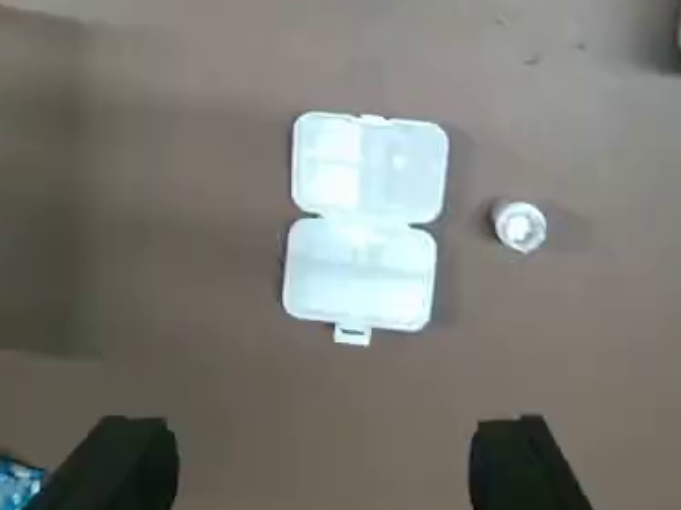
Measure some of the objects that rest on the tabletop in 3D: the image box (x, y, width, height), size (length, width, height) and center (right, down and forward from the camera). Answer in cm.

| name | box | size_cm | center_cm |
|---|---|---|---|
| small white cap | [492, 202, 54, 51] | [3.4, 3.0, 4.4] | [12.5, -2.2, 49.9] |
| open white plastic case | [282, 113, 166, 233] | [16.0, 11.0, 2.7] | [1.7, -2.1, 52.0] |

